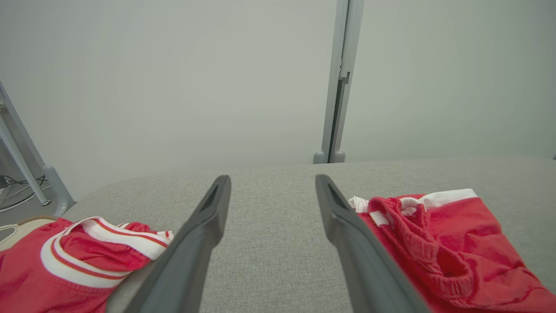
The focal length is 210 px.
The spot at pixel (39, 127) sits 64.7 cm from the camera.
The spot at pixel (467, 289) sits 15.6 cm from the camera.
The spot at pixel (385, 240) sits 21.8 cm from the camera.
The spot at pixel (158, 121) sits 67.4 cm from the camera.
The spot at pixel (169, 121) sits 67.7 cm from the camera.
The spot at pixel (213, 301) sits 20.2 cm from the camera.
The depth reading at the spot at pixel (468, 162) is 45.0 cm.
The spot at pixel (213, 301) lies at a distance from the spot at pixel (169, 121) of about 61.8 cm.
